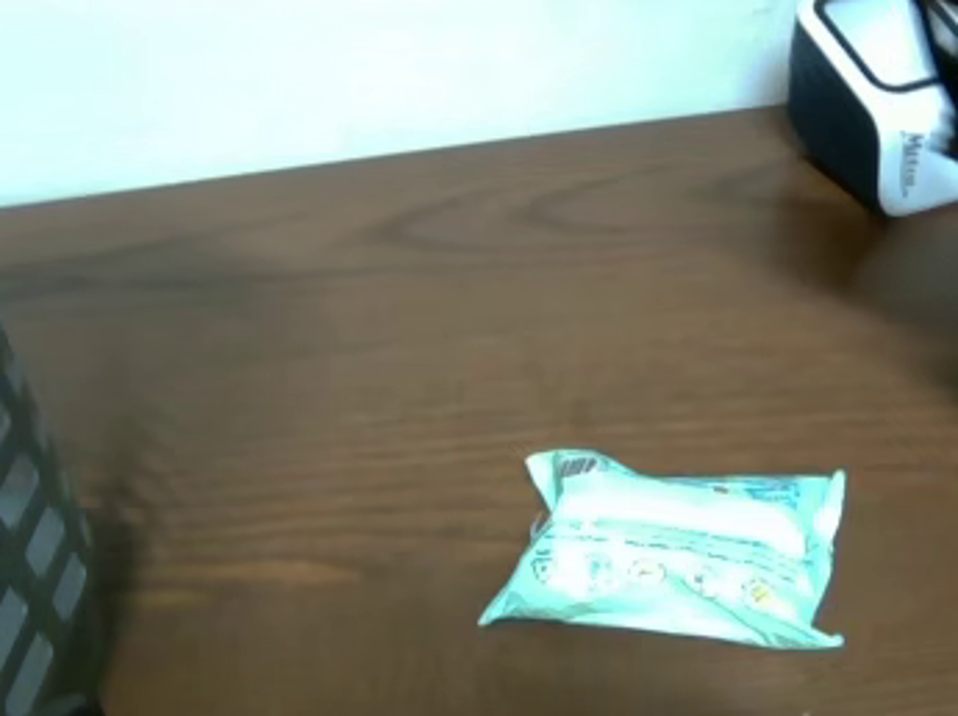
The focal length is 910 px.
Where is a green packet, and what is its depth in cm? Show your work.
Position in the image: (681, 556)
Endpoints: (535, 538), (831, 561)
Size in the image = √((831 - 535)² + (561 - 538)²) = 297 px
Physical size ≈ 10.8 cm
Distance = focal length · physical size / size in the image = 910 · 10.8 / 297 = 33.1 cm
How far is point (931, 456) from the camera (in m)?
0.370
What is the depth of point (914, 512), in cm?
34.9
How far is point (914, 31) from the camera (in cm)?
47.4
